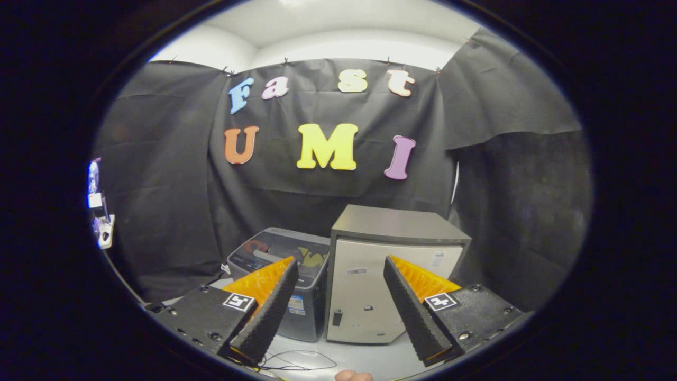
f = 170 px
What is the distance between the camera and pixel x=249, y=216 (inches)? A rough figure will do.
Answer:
43 inches.
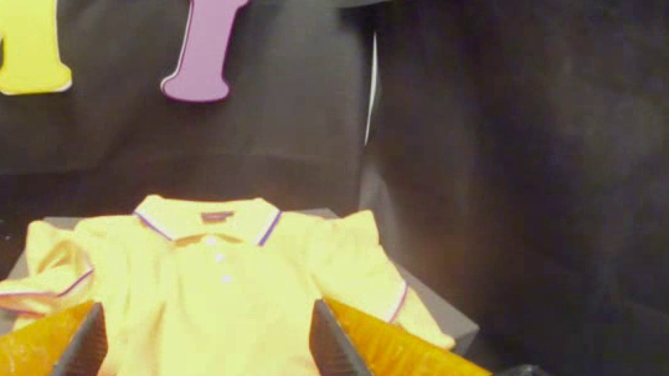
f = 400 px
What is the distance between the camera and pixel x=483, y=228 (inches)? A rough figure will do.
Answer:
25 inches.
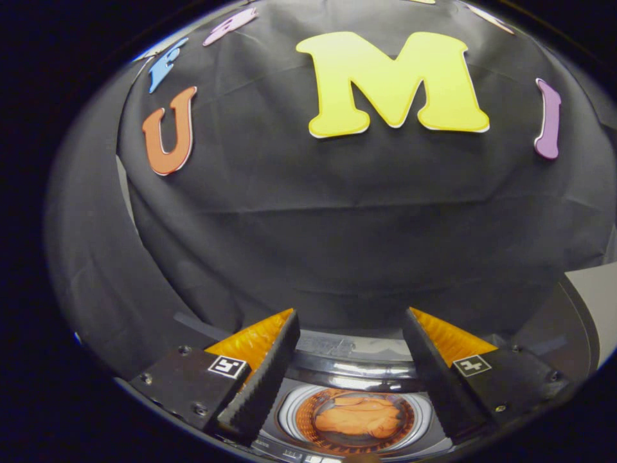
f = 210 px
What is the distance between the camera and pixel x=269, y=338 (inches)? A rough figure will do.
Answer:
4 inches.
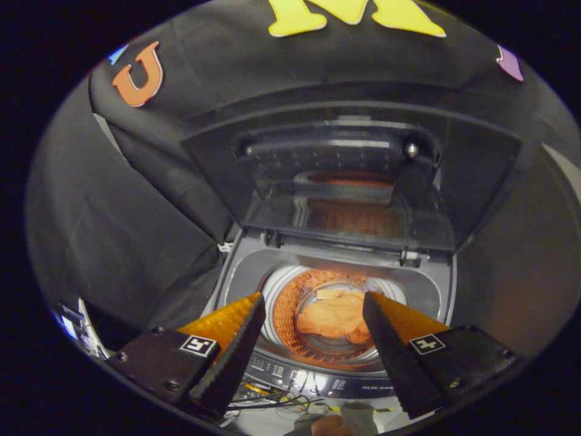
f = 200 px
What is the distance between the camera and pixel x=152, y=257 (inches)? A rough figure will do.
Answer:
32 inches.
